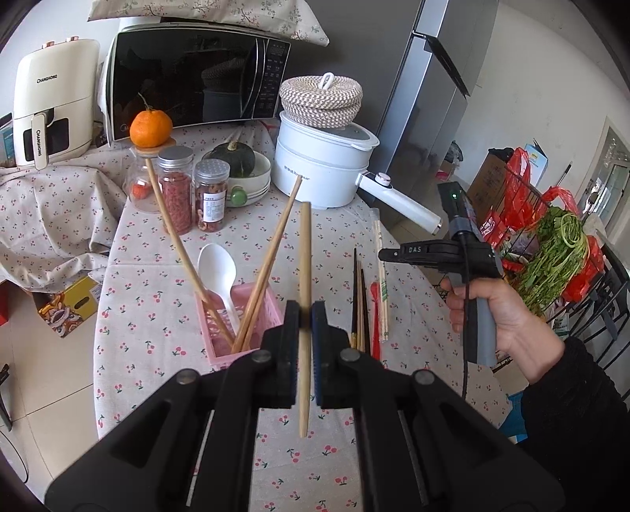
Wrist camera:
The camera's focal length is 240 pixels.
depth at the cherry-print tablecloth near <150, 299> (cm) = 28.6
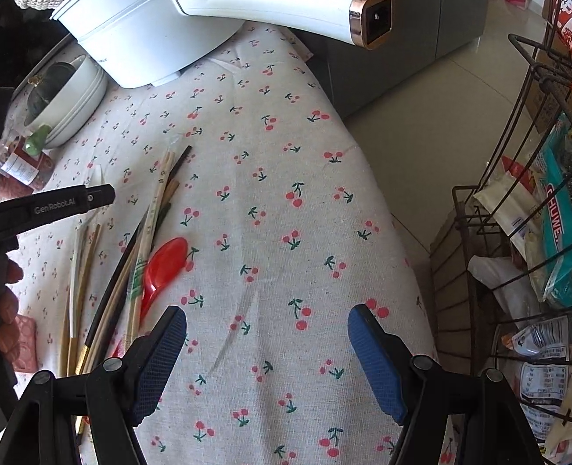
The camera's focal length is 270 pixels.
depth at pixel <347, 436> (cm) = 11.2
